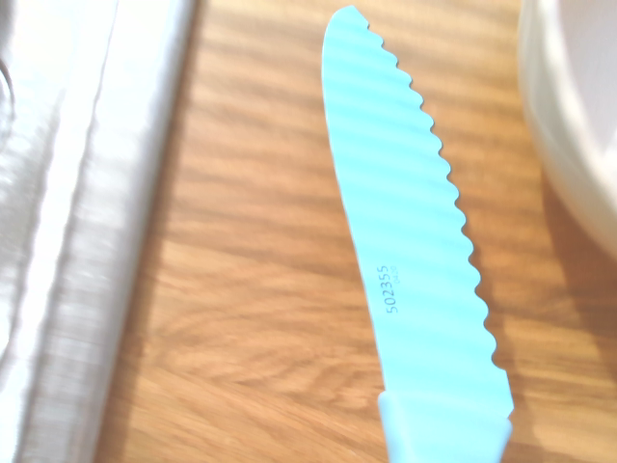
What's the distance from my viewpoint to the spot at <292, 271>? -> 234 mm
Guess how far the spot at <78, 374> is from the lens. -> 219 mm
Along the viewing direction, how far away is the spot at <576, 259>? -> 236 mm
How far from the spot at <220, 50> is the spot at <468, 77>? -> 101 mm
